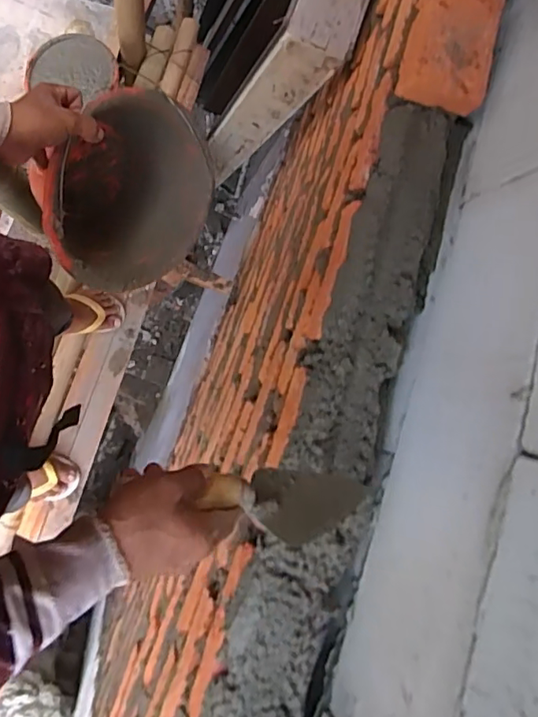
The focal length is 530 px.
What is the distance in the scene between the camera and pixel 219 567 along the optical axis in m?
0.827

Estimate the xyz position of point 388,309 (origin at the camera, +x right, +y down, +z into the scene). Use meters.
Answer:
(0.140, -0.082, 0.723)

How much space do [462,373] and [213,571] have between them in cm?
44.1

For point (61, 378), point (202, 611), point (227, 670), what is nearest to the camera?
point (227, 670)

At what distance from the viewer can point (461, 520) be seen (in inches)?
23.87

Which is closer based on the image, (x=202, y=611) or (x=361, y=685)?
(x=361, y=685)

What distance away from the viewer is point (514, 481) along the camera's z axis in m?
0.542

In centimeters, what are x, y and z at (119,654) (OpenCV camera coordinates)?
(-34.5, 57.0, 131.3)

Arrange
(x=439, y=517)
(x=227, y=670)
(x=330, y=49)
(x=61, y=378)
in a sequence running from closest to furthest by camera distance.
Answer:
1. (x=439, y=517)
2. (x=227, y=670)
3. (x=330, y=49)
4. (x=61, y=378)

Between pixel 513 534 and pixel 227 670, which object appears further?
pixel 227 670

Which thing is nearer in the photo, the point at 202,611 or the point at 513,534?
the point at 513,534

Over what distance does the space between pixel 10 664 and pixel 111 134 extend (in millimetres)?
591

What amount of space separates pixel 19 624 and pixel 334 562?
408 millimetres

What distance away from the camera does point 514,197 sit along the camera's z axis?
653mm

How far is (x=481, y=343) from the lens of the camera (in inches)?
25.65

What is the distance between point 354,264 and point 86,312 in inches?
32.76

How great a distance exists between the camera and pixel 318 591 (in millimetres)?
726

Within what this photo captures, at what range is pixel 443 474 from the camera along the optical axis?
2.150 feet

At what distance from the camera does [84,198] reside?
0.737 meters

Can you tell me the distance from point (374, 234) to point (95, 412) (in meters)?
0.929

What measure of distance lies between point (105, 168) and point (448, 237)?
497 mm

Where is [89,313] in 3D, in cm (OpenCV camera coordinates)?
(-46.9, -13.3, 131.9)

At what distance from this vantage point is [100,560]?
42.1 cm
